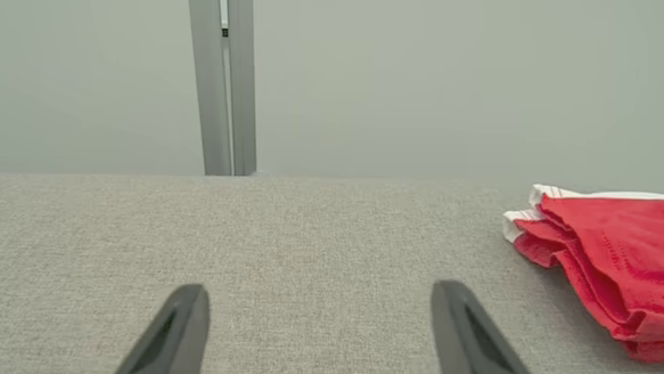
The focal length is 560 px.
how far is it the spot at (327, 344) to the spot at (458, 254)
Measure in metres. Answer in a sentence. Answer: The distance is about 0.128m.
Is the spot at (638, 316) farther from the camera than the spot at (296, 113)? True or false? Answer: false
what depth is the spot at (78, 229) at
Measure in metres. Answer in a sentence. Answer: Its depth is about 0.365m.
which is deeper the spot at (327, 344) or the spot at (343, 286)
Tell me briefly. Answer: The spot at (343, 286).
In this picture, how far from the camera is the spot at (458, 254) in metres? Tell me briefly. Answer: Looks like 0.367m.
